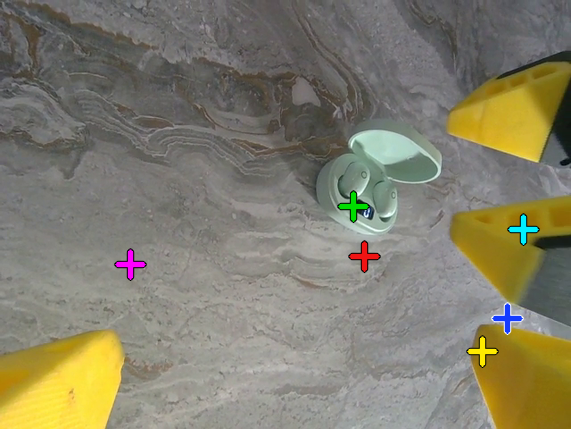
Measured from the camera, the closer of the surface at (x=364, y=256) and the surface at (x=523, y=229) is the surface at (x=523, y=229).
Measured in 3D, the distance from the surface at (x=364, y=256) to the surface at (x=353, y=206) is four centimetres.
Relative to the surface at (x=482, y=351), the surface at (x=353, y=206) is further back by eleven centimetres.
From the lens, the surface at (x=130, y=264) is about fifteen centimetres away.
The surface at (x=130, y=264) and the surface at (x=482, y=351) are thirteen centimetres apart.
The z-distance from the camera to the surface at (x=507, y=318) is thirty-three centimetres.
